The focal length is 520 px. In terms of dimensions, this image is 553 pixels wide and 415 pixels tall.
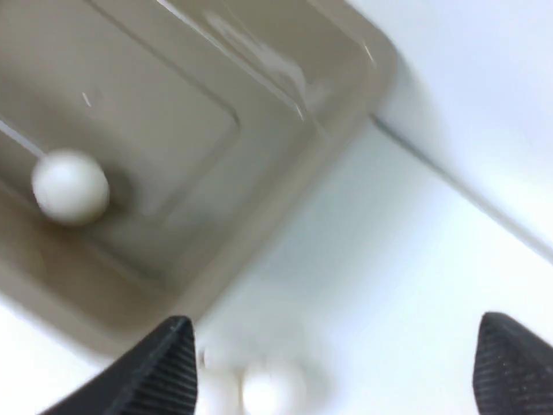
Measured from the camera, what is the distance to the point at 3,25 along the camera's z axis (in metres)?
0.35

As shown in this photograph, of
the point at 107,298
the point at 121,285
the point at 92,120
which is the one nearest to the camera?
the point at 107,298

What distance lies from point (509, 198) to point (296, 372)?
0.617 feet

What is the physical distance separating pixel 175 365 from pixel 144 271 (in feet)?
0.80

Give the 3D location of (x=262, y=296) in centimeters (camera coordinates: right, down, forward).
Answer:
(-0.9, 5.9, 34.7)

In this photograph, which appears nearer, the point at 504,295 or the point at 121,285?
the point at 121,285

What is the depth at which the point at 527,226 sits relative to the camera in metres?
0.37

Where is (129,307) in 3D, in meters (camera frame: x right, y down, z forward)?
(-0.081, 0.055, 0.296)

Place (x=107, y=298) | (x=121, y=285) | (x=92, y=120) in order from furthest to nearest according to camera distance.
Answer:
(x=92, y=120) → (x=121, y=285) → (x=107, y=298)

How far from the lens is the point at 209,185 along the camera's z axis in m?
0.35

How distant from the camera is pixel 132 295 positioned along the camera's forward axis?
316 millimetres

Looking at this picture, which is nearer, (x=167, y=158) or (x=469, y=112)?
(x=469, y=112)

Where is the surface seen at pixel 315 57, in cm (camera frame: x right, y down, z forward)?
(2.4, -9.2, 32.2)

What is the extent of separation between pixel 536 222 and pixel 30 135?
0.34 meters

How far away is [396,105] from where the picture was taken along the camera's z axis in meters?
0.35

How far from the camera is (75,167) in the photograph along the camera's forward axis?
304mm

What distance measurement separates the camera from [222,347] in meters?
0.34

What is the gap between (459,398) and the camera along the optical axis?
0.35 meters

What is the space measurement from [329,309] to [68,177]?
0.18 metres

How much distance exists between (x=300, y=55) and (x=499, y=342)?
0.869 feet

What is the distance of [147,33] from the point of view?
1.191 ft

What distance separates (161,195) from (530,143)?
227mm

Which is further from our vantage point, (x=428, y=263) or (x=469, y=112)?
(x=428, y=263)
